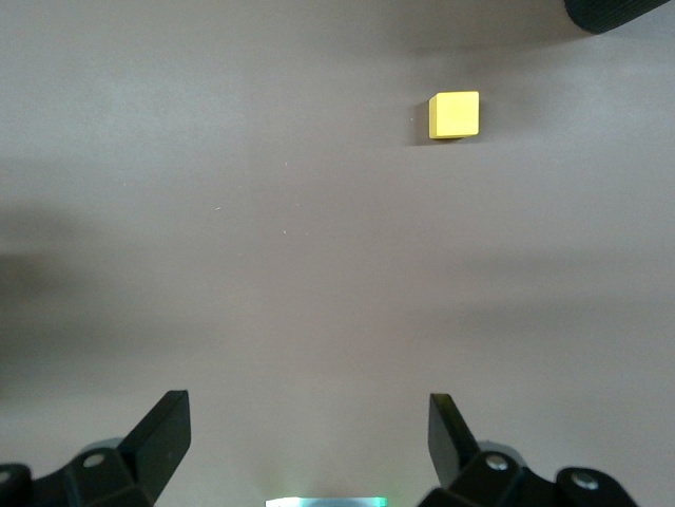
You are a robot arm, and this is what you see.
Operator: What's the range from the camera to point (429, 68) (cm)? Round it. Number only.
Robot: 52
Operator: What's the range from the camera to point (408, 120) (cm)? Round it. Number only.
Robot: 53
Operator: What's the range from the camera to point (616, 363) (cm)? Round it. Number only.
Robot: 59
